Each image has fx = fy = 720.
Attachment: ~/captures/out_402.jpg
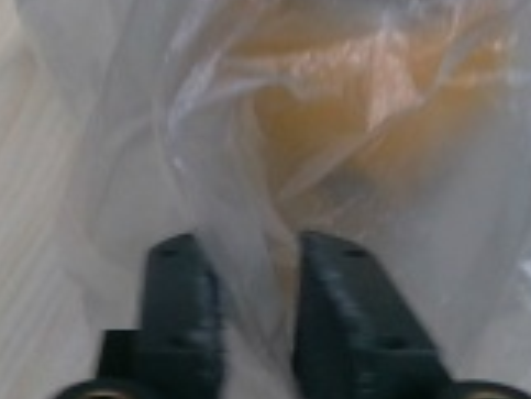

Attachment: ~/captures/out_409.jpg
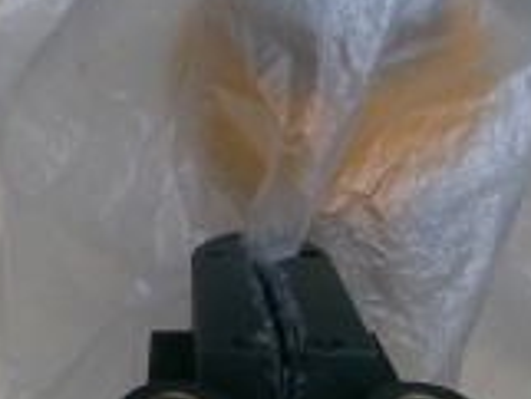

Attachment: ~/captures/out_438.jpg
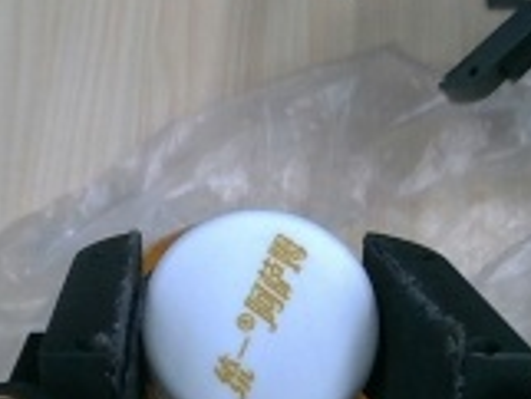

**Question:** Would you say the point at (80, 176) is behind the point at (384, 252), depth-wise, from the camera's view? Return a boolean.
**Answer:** True

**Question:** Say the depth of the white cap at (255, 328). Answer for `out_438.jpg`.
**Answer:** 3.4 inches

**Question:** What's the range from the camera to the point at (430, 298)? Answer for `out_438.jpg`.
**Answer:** 3.3 inches

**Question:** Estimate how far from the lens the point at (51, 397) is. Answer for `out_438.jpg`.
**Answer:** 2.8 inches

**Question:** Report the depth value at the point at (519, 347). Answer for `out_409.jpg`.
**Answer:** 9.2 inches

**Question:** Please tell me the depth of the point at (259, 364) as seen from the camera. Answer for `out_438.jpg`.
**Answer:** 3.4 inches

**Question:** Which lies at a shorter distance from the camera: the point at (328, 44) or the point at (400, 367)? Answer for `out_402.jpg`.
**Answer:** The point at (400, 367)

